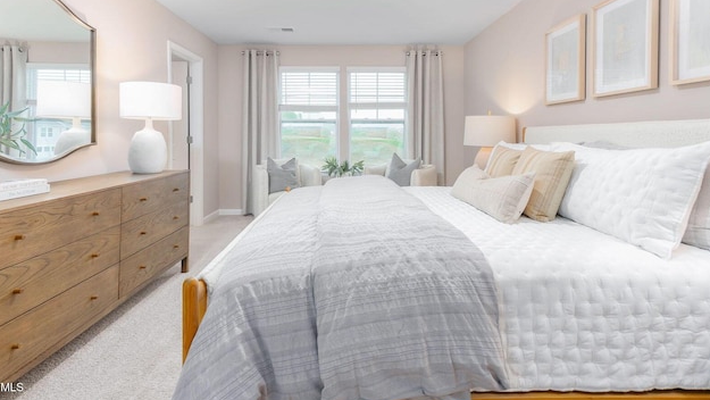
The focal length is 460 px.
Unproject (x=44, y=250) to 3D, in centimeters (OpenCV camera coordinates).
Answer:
(-134, 22, 198)

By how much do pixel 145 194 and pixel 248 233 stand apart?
4.53ft

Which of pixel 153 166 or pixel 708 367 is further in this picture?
pixel 153 166

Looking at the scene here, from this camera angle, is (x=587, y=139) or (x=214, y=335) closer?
(x=214, y=335)

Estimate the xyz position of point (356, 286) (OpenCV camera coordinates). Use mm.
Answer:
(3, 254, 1337)

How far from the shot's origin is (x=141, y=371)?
6.89 feet

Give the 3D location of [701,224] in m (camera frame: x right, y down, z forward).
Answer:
(1.25, 0.09, 1.65)

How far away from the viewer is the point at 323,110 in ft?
21.5

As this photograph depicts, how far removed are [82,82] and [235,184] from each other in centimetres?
359

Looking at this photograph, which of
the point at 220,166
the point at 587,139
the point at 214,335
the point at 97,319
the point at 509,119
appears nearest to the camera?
the point at 214,335

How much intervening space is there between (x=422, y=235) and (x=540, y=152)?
120 cm

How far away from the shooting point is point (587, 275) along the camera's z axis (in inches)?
56.4

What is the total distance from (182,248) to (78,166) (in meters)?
0.97

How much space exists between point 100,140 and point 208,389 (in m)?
2.86

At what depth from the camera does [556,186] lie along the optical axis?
7.31ft

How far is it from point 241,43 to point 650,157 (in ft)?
18.6

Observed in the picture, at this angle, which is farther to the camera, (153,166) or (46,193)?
(153,166)

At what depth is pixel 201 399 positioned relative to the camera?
3.95ft

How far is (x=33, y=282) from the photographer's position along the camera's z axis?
6.25 ft

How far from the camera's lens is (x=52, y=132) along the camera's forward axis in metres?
2.74

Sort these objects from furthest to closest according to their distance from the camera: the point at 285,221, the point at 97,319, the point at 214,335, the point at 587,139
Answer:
1. the point at 587,139
2. the point at 97,319
3. the point at 285,221
4. the point at 214,335

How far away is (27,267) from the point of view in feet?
6.13

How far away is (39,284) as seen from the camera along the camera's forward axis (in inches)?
76.4
